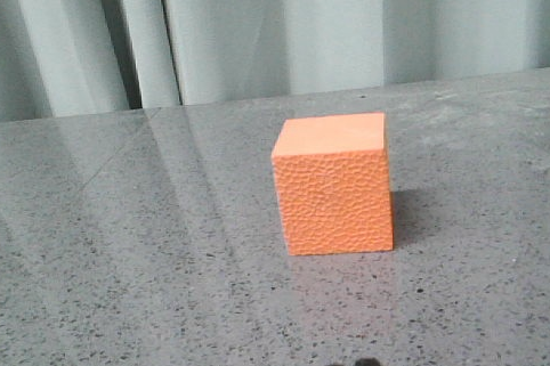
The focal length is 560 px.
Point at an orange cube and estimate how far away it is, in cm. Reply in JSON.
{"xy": [328, 159], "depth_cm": 28.2}
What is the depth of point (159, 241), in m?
0.35
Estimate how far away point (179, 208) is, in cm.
38.9
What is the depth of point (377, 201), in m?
0.29
